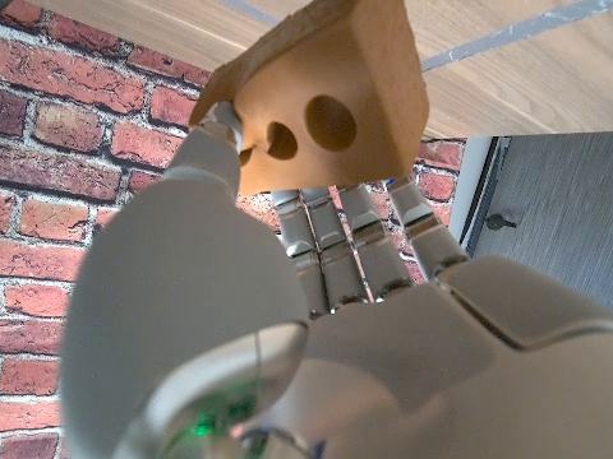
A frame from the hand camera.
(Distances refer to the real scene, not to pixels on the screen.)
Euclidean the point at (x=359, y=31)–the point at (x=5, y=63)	22.9 in
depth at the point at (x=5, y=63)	16.3 in
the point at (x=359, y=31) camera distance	2.7 in
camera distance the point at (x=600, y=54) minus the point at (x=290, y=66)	4.7 in
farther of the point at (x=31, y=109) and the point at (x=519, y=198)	The point at (x=519, y=198)
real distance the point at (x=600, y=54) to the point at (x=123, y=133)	22.5 in
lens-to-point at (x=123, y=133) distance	18.5 in
